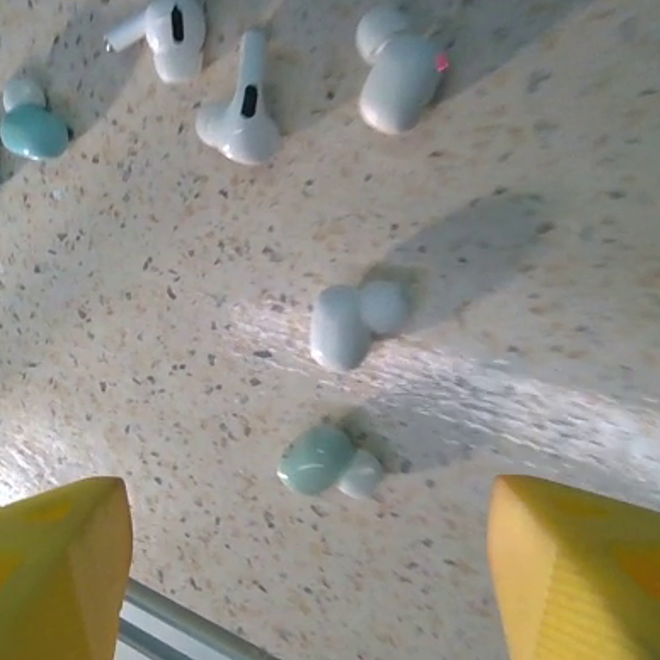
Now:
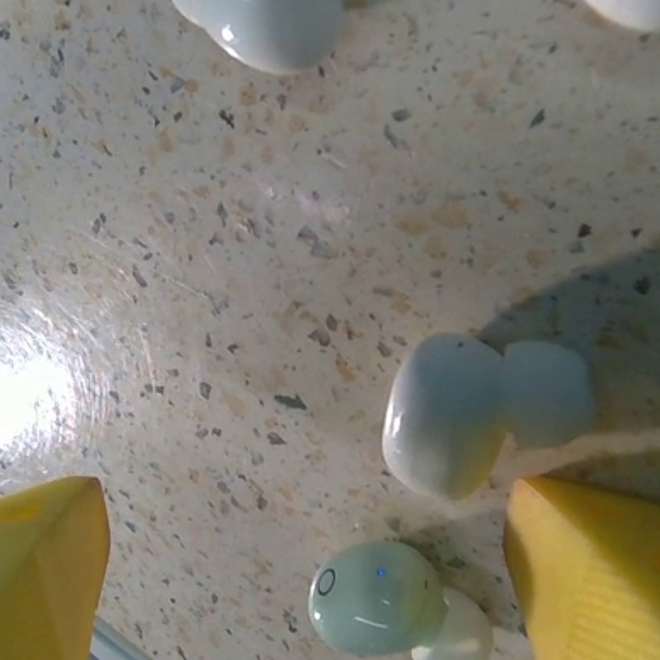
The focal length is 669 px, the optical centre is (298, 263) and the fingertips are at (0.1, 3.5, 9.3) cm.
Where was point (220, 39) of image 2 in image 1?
[223, 151]
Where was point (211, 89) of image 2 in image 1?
[215, 179]
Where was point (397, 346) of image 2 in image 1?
[317, 304]
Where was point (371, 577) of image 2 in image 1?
[314, 456]
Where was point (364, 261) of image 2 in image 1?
[297, 259]
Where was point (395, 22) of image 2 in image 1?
[303, 141]
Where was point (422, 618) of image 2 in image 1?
[342, 459]
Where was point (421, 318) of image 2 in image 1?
[327, 286]
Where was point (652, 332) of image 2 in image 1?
[429, 271]
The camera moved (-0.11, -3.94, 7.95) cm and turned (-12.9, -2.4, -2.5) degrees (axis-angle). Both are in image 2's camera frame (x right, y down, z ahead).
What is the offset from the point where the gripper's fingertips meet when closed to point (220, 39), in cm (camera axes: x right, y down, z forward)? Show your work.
Same point in image 1: (223, 151)
Lens distortion: small
Corrected for the turn = (223, 151) rotated by (12.9, 2.4, 2.5) degrees = (256, -15)
Shift in y = -15 − 39 = -54 px
Pixels from centre = -15 − 263 = -278 px
Depth = (focal length × move down − pixels from centre × move ahead) ÷ shift = (669 × (-3.94) − (-278) × 7.95) ÷ (-54) = (-2635.86 − (-2210.1)) ÷ (-54) = -425.76 ÷ (-54) = 7.9 cm
Right of the camera = (x − centre x) × depth ÷ focal length = (220 − 298) × 7.9 ÷ 669 = -0.9 cm
Down from the camera = (y − centre y) × depth ÷ focal length = (39 − 263) × 7.9 ÷ 669 = -2.6 cm
From the fingertips = (right, down, depth) − fingertips = (-0.9, -2.6, 7.9) − (0.1, 3.5, 9.3) = (-1.0, -6.1, -1.4) cm
Would the fingertips close on that exact spot? no
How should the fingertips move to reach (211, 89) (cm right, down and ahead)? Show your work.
Same point in image 1: (215, 179)
Lens distortion: small
Corrected for the turn = (215, 179) rotated by (12.9, 2.4, 2.5) degrees = (247, 16)
Shift in y = 16 − 89 = -73 px
Pixels from centre = 16 − 263 = -247 px
Depth = (focal length × move down − pixels from centre × move ahead) ÷ shift = (669 × (-3.94) − (-247) × 7.95) ÷ (-73) = (-2635.86 − (-1963.65)) ÷ (-73) = -672.21 ÷ (-73) = 9.2 cm
Right of the camera = (x − centre x) × depth ÷ focal length = (211 − 298) × 9.2 ÷ 669 = -1.2 cm
Down from the camera = (y − centre y) × depth ÷ focal length = (89 − 263) × 9.2 ÷ 669 = -2.4 cm
From the fingertips = (right, down, depth) − fingertips = (-1.2, -2.4, 9.2) − (0.1, 3.5, 9.3) = (-1.3, -5.9, -0.1) cm
Would the fingertips close on that exact spot? no
